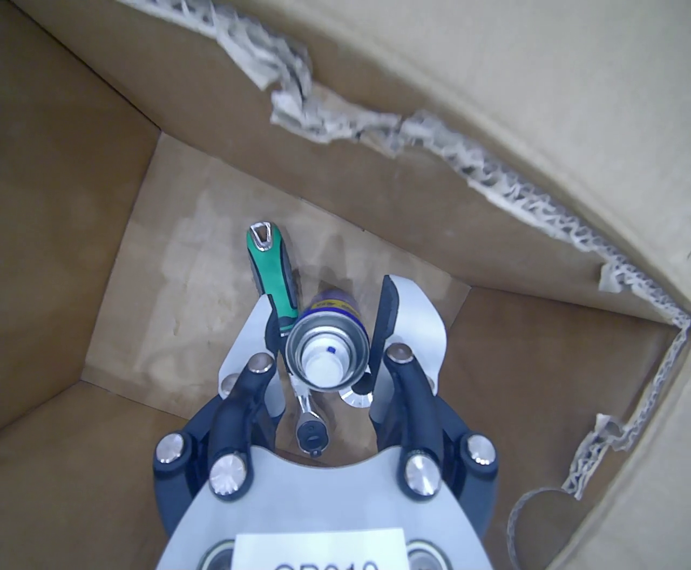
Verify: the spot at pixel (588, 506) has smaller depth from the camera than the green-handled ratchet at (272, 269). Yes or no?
yes
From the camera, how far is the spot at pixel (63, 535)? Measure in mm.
The spot at pixel (63, 535) has a depth from the camera of 120 millimetres.
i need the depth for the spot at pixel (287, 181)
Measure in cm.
The z-distance from the camera to the spot at pixel (287, 181) is 18.5 centimetres.
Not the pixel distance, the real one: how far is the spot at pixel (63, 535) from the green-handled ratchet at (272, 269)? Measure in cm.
Taking depth into account, the spot at pixel (63, 535) and the green-handled ratchet at (272, 269) are 18.9 centimetres apart.
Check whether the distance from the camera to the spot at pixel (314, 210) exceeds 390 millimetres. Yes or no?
no
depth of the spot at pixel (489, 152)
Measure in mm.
In camera coordinates, the spot at pixel (489, 152) has a depth of 69 millimetres.
